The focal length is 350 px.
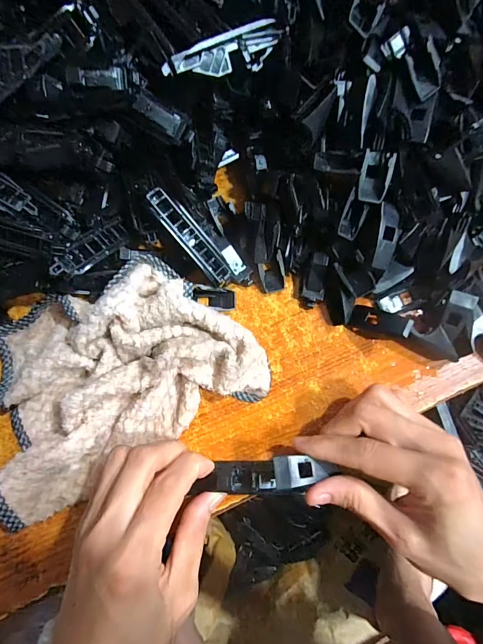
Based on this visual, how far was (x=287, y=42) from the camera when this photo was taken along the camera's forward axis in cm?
21.3

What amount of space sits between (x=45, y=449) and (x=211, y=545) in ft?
1.368

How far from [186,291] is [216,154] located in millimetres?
103

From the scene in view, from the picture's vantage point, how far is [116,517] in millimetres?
175

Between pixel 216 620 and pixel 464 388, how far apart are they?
47.6 cm

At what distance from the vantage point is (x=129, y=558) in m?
0.161

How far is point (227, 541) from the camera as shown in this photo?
56.4 cm

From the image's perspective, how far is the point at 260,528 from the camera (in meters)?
0.589

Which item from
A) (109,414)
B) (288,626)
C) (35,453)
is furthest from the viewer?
(288,626)

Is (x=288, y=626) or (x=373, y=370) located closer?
(x=373, y=370)

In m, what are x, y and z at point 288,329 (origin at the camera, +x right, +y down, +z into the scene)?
(0.034, 0.005, 0.256)

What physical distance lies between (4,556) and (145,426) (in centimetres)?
11.5

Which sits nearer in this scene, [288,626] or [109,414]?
[109,414]

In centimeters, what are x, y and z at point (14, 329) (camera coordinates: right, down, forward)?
(-16.0, 0.5, 24.9)

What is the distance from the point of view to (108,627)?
0.516 ft

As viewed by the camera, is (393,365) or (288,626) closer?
(393,365)

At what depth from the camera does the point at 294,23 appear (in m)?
0.206

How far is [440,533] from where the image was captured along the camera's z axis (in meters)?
0.172

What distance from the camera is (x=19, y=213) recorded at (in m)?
0.208

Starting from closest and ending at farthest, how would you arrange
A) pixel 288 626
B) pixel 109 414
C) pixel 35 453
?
pixel 35 453 → pixel 109 414 → pixel 288 626

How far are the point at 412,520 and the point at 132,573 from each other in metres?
0.139

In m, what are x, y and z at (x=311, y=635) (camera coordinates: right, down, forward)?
(0.090, 0.402, 0.454)

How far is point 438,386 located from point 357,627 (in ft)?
1.304
